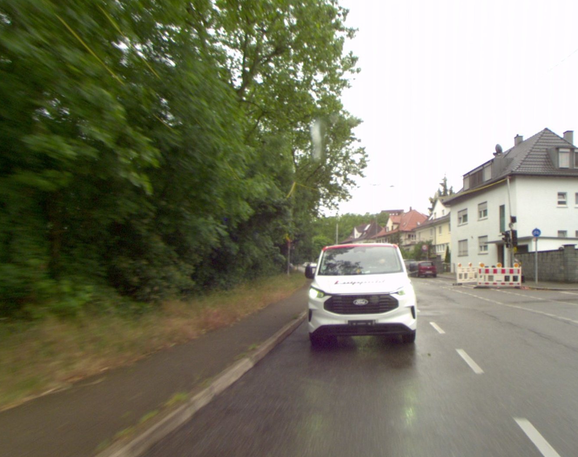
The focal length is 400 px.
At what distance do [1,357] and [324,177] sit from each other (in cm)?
3108

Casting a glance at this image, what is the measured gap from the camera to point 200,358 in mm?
6355

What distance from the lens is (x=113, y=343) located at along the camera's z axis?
634 centimetres

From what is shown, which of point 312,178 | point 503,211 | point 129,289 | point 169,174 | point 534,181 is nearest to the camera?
point 169,174

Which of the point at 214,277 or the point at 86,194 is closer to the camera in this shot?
the point at 86,194

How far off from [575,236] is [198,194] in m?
29.9

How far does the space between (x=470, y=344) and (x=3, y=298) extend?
7.61m

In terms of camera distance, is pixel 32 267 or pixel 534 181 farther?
pixel 534 181

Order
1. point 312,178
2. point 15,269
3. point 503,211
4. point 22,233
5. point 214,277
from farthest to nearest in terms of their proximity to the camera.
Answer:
point 312,178 → point 503,211 → point 214,277 → point 22,233 → point 15,269

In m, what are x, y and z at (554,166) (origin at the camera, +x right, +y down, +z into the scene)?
(20.00, -4.68, 27.94)

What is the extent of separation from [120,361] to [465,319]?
27.0 ft

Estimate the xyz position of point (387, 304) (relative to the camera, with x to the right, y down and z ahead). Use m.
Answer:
(1.76, 1.34, 6.68)

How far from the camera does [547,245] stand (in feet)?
78.6

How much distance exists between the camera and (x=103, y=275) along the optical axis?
802cm

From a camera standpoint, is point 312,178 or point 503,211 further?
point 312,178

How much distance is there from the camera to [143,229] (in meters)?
8.16

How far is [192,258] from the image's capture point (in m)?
10.6

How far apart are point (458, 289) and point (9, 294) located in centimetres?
1883

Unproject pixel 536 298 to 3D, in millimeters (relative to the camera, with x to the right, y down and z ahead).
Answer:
(9946, 2768, 14518)

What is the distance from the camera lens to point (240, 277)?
16.2 m

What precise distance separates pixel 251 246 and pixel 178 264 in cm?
273

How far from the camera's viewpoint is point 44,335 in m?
5.99

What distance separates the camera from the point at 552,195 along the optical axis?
27.6 meters
